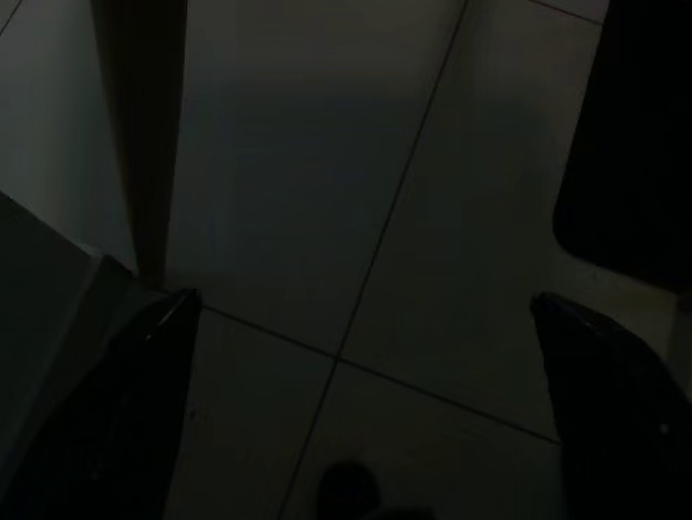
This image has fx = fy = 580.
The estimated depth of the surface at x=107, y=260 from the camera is 0.612 meters.
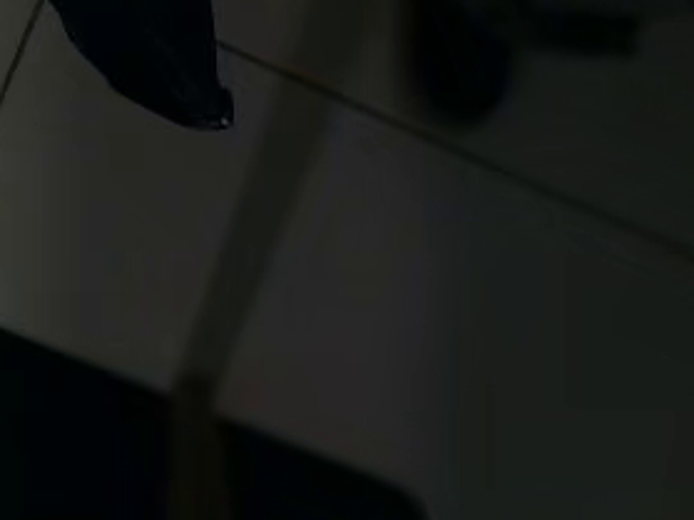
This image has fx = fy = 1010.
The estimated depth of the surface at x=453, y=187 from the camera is 0.636 meters.
